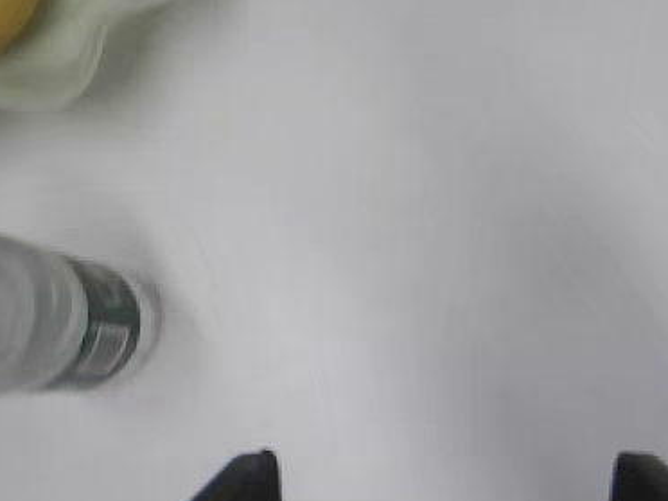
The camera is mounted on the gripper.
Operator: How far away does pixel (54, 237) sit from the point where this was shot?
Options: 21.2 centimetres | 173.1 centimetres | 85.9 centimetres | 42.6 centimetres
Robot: 42.6 centimetres
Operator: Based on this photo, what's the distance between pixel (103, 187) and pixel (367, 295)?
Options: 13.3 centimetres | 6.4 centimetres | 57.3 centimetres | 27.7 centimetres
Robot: 13.3 centimetres
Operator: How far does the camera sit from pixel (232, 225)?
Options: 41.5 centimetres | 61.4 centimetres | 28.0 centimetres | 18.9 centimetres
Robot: 41.5 centimetres
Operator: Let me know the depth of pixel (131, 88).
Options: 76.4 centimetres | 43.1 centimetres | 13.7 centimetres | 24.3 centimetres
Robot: 43.1 centimetres
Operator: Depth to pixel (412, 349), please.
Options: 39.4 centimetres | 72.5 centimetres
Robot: 39.4 centimetres
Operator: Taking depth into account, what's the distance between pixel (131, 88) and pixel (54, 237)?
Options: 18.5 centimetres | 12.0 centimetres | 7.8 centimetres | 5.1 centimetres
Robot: 7.8 centimetres
